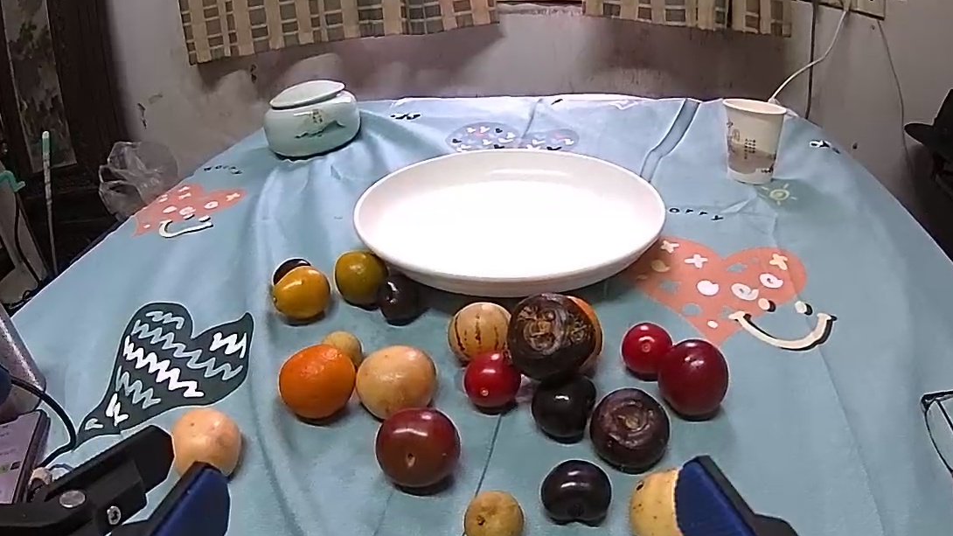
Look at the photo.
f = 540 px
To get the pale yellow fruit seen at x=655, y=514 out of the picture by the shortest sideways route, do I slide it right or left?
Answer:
right
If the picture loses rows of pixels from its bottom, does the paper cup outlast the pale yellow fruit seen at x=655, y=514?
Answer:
yes
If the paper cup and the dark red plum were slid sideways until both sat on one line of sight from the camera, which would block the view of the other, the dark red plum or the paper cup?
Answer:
the dark red plum
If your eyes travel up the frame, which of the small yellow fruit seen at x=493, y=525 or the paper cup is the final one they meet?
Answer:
the paper cup
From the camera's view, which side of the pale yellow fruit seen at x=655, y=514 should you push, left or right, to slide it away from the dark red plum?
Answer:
left
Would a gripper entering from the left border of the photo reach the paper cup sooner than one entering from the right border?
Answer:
no
